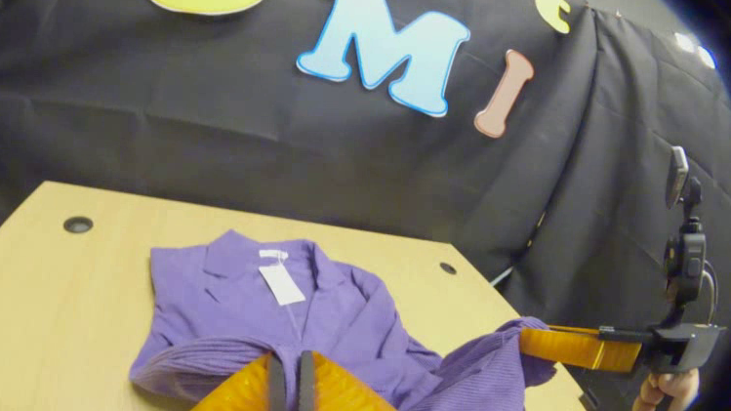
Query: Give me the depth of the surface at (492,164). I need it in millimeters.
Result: About 940 mm.
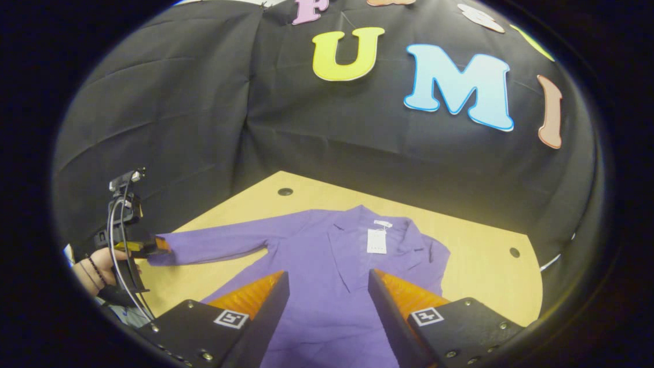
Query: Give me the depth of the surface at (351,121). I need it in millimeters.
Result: About 629 mm.
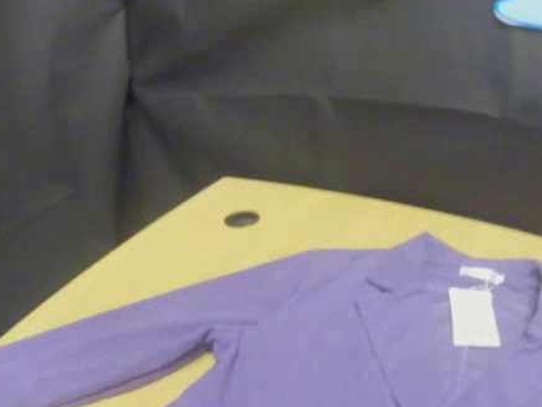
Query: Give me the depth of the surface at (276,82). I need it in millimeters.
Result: About 709 mm.
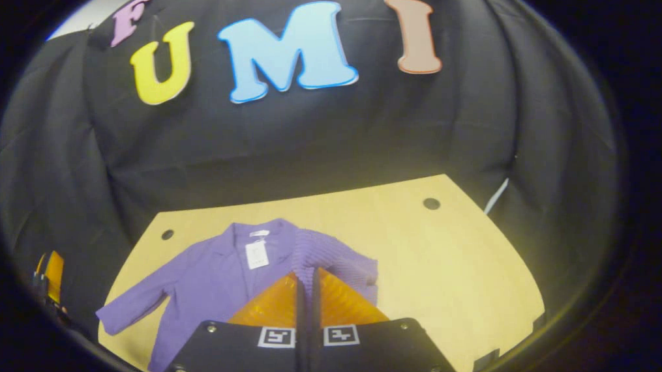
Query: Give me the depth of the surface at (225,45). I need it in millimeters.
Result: About 405 mm.
